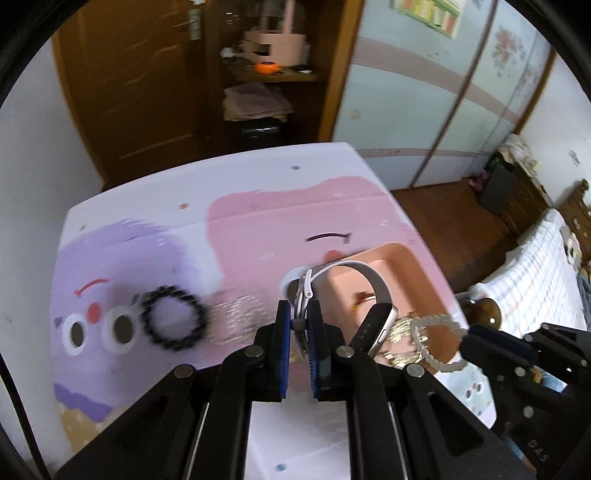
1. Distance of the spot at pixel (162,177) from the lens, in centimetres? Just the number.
37
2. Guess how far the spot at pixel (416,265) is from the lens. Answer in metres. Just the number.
0.28
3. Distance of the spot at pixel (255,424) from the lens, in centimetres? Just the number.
20
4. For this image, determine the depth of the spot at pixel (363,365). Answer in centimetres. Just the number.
7
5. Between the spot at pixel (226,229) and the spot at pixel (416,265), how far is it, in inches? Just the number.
11
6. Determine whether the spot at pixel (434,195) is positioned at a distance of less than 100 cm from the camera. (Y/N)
N.
